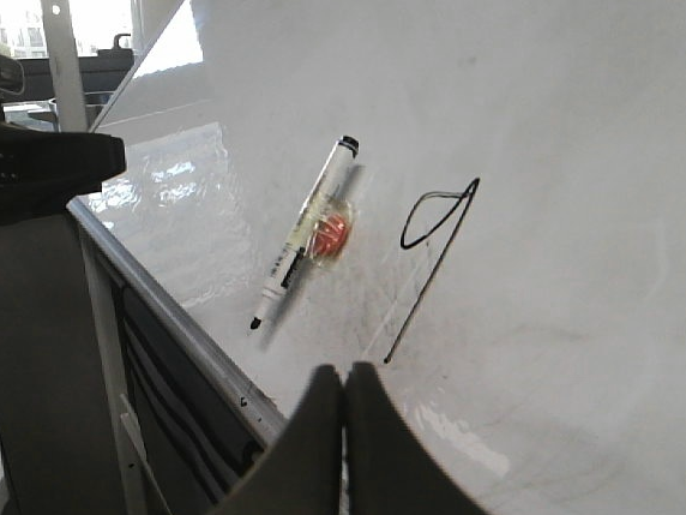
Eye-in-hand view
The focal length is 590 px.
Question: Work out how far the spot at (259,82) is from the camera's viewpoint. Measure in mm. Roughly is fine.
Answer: 568 mm

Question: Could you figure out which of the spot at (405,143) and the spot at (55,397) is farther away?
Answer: the spot at (55,397)

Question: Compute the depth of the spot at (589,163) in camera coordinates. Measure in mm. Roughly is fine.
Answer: 277 mm

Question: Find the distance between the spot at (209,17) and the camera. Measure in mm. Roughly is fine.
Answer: 755 mm

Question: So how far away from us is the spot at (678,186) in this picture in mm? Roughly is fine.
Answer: 244 mm

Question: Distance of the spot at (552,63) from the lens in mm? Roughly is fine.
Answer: 322 mm

